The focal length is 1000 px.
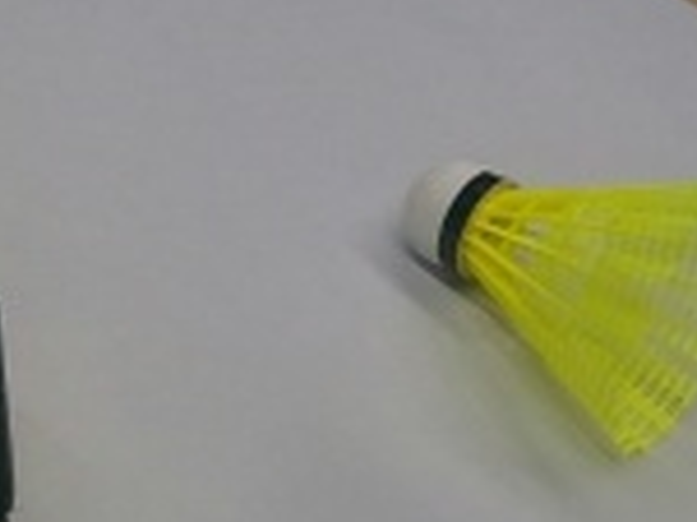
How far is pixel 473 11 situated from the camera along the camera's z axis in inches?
14.65

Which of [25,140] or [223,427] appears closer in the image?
[223,427]

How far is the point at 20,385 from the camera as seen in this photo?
0.634 feet

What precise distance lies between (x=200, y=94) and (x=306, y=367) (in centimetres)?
10.3

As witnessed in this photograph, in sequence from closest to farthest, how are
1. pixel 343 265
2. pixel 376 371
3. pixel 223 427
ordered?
pixel 223 427, pixel 376 371, pixel 343 265

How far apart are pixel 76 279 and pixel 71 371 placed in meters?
0.027

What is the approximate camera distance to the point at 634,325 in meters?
0.210

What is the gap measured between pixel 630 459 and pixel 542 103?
0.480ft

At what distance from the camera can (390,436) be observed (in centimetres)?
21.0

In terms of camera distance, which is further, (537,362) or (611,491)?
(537,362)

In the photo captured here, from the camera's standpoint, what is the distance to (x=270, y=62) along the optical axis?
309 mm

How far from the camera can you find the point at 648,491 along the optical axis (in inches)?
8.67

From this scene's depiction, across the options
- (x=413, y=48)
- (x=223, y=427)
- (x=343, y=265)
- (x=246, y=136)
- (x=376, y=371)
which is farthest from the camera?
(x=413, y=48)

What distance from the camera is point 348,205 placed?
0.266 metres

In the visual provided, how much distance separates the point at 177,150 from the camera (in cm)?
26.4

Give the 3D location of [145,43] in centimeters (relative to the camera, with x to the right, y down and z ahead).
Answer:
(-6.1, -6.5, 29.7)

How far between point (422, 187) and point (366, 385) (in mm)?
57

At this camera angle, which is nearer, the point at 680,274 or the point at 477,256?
the point at 680,274

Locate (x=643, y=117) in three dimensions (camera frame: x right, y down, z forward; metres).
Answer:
(0.100, -0.048, 0.348)

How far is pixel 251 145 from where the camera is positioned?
27.4 centimetres

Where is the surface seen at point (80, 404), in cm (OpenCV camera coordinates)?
(-5.3, 2.8, 19.4)

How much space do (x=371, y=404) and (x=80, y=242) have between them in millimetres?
76
